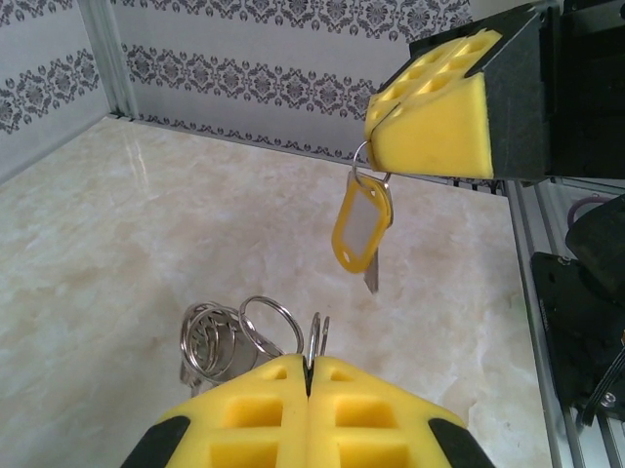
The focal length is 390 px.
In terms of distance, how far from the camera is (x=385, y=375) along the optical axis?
35.5cm

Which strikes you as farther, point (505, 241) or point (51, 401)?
point (505, 241)

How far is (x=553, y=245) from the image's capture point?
0.498m

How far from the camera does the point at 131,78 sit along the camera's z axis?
74.0 centimetres

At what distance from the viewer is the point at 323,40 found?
0.596m

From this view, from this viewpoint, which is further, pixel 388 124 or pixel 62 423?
pixel 62 423

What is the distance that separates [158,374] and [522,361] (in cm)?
34.6

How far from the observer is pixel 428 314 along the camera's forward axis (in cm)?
40.9

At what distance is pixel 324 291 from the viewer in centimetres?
42.7

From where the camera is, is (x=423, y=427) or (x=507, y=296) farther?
(x=507, y=296)

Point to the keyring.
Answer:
(220, 337)

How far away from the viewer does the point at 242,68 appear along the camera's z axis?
66.4 centimetres

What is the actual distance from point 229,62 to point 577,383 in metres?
0.661

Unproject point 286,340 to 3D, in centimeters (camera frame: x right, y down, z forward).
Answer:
(-1.9, 10.2, 37.7)

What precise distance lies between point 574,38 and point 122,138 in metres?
0.662

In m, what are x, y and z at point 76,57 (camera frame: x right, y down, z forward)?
(-0.397, -0.313, 0.658)

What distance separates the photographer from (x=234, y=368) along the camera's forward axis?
13.56 inches

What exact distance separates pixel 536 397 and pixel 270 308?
264 mm
